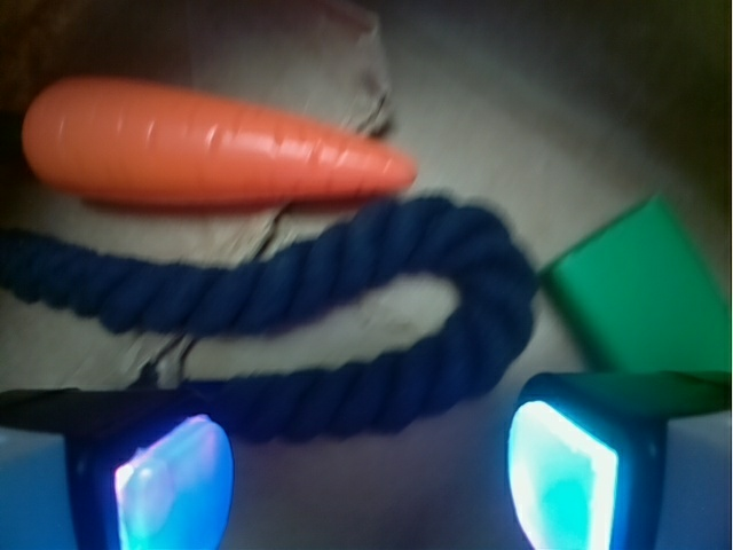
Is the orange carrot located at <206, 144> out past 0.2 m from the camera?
nope
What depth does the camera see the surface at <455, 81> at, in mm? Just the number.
97
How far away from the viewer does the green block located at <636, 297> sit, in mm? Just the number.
80
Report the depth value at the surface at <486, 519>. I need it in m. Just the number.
0.093
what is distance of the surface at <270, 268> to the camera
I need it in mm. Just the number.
82
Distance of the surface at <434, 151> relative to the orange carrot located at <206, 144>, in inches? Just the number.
2.2
